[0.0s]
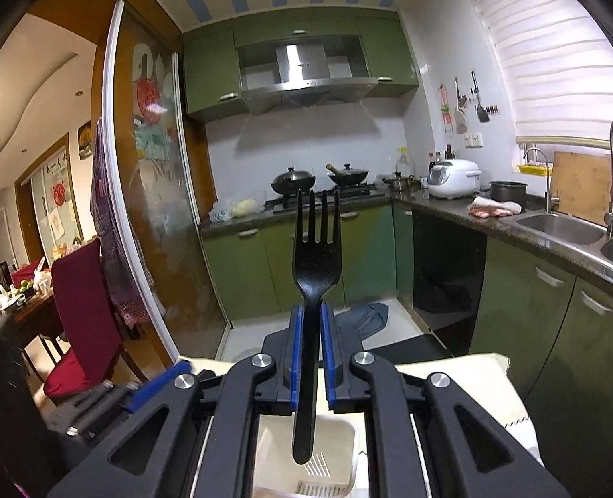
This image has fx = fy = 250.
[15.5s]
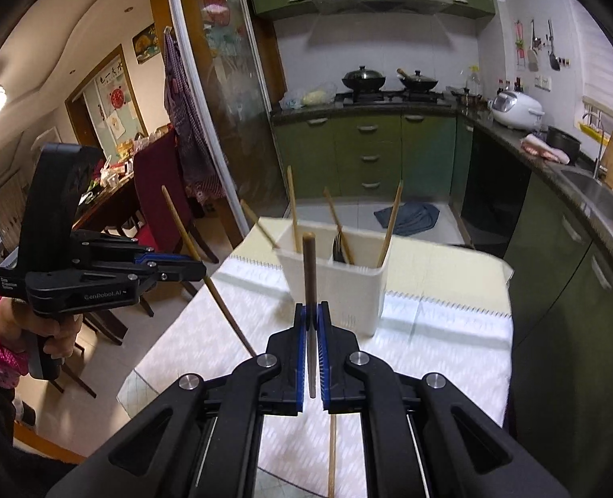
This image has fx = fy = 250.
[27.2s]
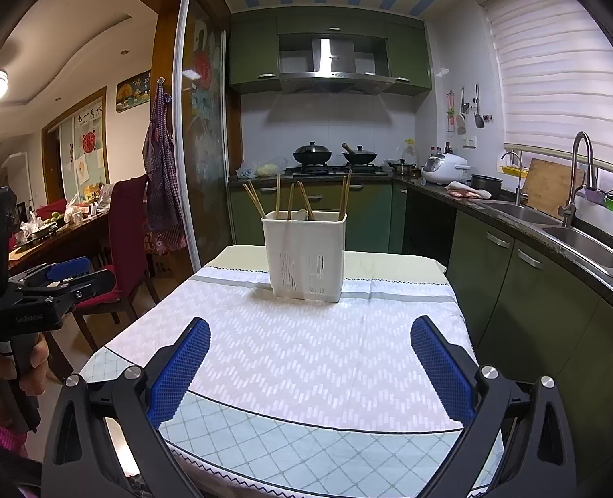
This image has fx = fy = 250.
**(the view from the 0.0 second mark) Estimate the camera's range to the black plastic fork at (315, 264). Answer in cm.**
14.2 cm.

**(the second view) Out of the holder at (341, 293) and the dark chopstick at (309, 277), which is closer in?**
The dark chopstick.

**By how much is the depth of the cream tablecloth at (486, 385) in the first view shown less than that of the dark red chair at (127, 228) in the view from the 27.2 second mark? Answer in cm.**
78.2 cm.

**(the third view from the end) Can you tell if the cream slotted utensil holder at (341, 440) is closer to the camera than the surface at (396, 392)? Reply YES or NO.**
NO.

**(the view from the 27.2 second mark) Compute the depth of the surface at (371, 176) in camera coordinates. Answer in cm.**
182.9 cm.

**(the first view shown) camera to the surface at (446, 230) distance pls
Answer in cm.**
97.0 cm.

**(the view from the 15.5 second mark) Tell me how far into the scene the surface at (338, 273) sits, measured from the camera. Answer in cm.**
27.6 cm.

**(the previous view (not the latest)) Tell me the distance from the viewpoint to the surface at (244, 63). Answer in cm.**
118.3 cm.

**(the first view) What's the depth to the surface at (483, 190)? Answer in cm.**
110.4 cm.

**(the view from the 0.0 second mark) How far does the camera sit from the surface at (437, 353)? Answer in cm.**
115.6 cm.

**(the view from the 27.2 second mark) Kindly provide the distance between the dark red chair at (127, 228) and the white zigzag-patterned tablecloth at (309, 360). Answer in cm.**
120.5 cm.

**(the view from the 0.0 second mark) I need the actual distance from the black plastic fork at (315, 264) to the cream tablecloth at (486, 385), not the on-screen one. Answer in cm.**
34.4 cm.

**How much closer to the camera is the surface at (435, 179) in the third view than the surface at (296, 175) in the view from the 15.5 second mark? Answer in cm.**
45.4 cm.

